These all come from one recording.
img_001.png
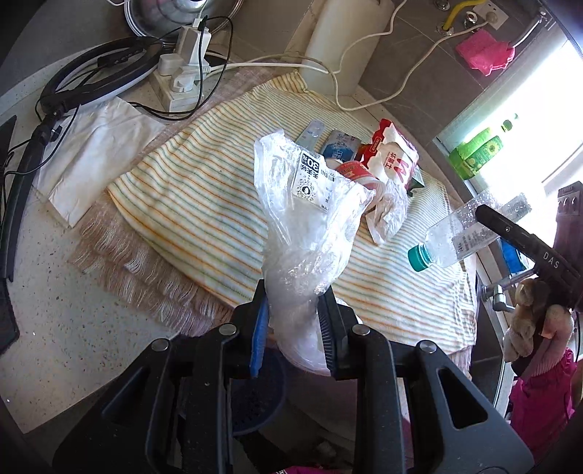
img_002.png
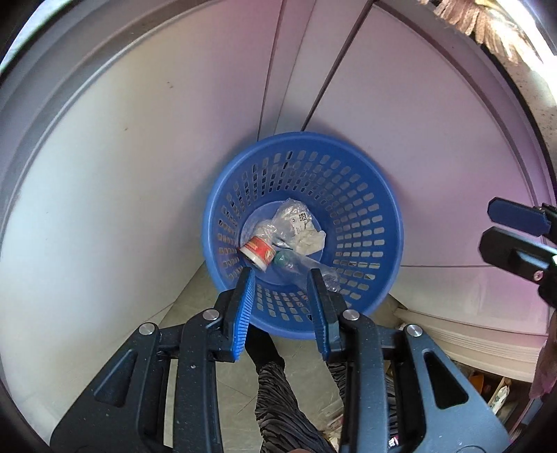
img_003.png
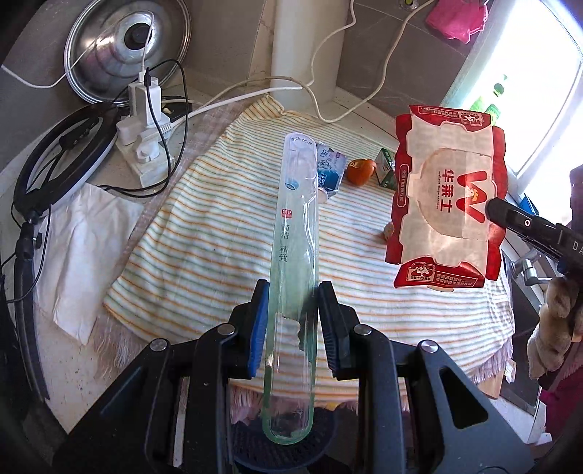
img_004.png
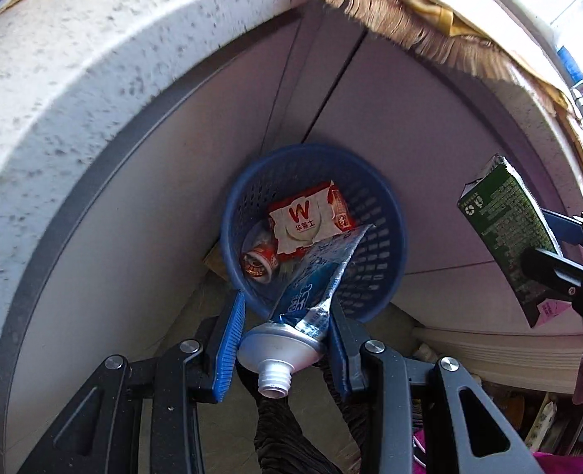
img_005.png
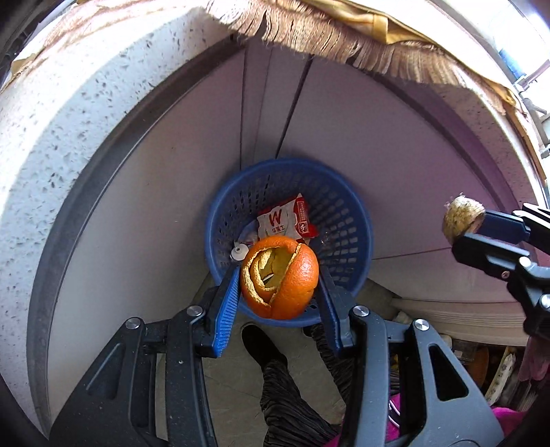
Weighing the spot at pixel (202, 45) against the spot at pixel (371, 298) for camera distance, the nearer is the spot at pixel (202, 45).
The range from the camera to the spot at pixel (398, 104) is 6.2 inches.
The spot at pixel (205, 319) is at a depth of 2.7 inches.
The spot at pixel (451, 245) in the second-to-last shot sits 14.9 inches from the camera.
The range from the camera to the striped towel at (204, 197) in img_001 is 8.8 inches.
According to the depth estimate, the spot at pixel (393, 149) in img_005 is 8.3 inches from the camera.
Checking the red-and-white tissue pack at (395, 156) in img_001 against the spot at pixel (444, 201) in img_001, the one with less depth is the red-and-white tissue pack at (395, 156) in img_001.
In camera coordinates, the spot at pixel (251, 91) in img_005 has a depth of 7.7 inches.
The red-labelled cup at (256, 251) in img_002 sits 12.7 inches from the camera.
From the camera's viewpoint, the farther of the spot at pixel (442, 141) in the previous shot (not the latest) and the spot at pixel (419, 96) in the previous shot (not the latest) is the spot at pixel (442, 141) in the previous shot (not the latest).
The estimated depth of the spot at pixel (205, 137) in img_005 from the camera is 7.2 inches.
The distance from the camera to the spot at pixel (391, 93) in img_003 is 19.2 inches.
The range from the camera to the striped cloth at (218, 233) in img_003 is 9.3 inches.
